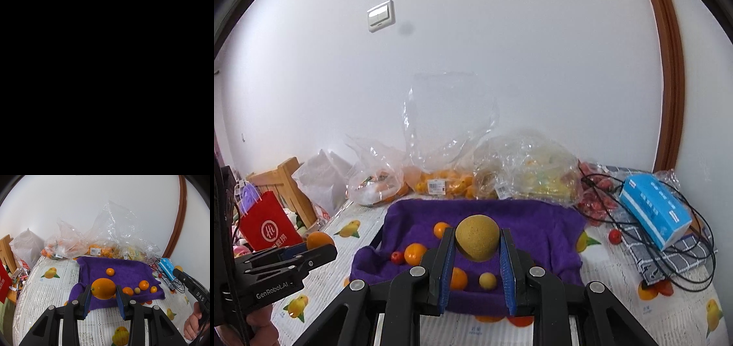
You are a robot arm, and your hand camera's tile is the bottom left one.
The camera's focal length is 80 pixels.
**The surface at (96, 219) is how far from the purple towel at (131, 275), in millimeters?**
289 mm.

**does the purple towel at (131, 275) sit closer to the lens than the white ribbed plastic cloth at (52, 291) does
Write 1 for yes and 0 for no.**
0

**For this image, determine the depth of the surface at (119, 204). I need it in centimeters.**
36.1 cm.

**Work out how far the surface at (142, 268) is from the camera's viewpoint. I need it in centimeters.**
39.7 cm.

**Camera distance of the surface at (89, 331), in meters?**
0.161 m.

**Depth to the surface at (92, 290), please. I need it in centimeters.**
10.3 cm.

